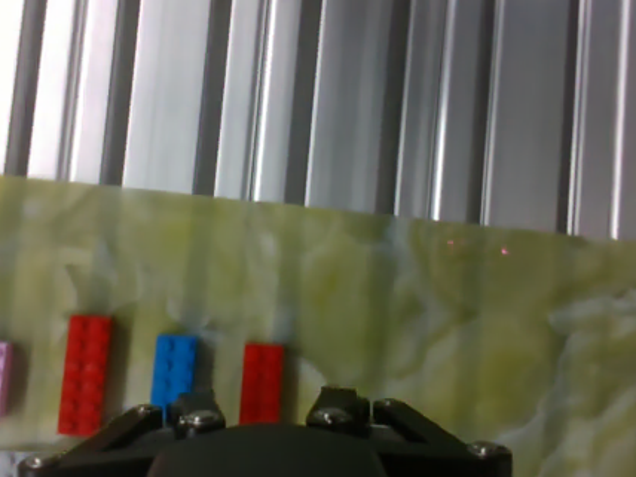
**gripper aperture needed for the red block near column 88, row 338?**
0.6 inches.

